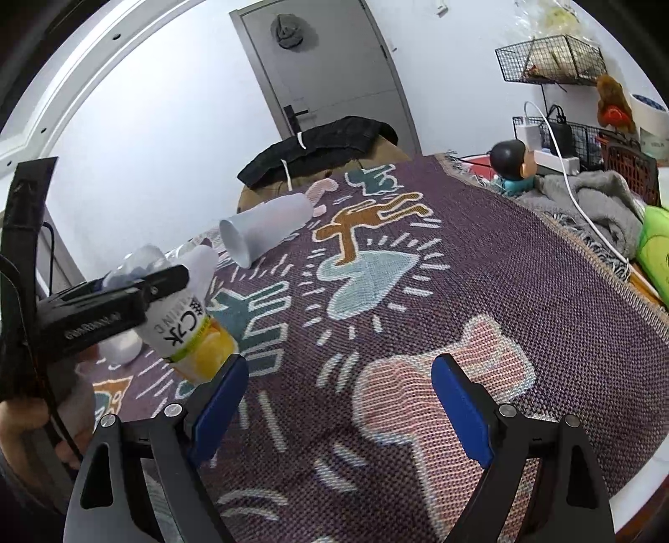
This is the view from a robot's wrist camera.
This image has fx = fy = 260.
The rug at (x=523, y=293) and the spot at (x=175, y=133): which is further from the camera? Answer: The spot at (x=175, y=133)
Which is further into the scene, the spot at (x=450, y=369) or the spot at (x=391, y=97)? Answer: The spot at (x=391, y=97)
What is the distance between the camera and the spot at (x=162, y=206)? In cm, please. Answer: About 159.4 cm
For the spot at (x=321, y=395) and the spot at (x=439, y=300), which is farther from the camera? Answer: The spot at (x=439, y=300)
how far away is the spot at (x=308, y=478) from the camera in this shot
In cm, please. Answer: About 11.6 cm
